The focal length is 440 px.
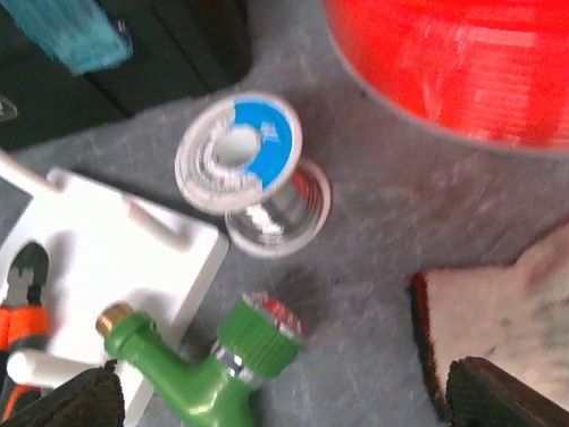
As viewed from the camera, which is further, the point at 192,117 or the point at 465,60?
the point at 192,117

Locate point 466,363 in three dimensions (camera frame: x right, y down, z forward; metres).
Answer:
(0.035, 0.029, 0.084)

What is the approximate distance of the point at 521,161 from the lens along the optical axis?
22.9 cm

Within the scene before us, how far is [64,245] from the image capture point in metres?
0.280

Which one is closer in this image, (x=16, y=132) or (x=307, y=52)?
(x=307, y=52)

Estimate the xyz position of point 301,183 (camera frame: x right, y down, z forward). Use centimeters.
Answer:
(0.9, -1.6, 23.7)

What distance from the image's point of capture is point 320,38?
0.310 meters

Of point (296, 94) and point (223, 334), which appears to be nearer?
point (223, 334)

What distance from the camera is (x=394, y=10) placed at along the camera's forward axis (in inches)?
7.63

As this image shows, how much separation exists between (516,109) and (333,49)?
13.6 cm

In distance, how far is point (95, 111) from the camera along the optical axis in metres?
0.320

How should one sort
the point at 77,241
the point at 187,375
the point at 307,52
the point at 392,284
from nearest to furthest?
the point at 187,375
the point at 392,284
the point at 77,241
the point at 307,52

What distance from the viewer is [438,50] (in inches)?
7.69

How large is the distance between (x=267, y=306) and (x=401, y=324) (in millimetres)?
66

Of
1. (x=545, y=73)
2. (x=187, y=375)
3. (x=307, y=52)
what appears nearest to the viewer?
(x=545, y=73)

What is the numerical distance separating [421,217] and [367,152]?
0.052 m

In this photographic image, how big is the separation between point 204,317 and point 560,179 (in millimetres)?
196

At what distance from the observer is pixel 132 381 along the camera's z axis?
22.4 centimetres

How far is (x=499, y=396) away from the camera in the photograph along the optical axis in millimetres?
71

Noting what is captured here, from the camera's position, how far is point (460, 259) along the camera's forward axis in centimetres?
21.6

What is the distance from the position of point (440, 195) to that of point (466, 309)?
6.5cm

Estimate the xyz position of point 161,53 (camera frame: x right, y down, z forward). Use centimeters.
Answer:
(-7.6, -9.8, 27.3)

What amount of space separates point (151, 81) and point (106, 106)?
0.138 ft
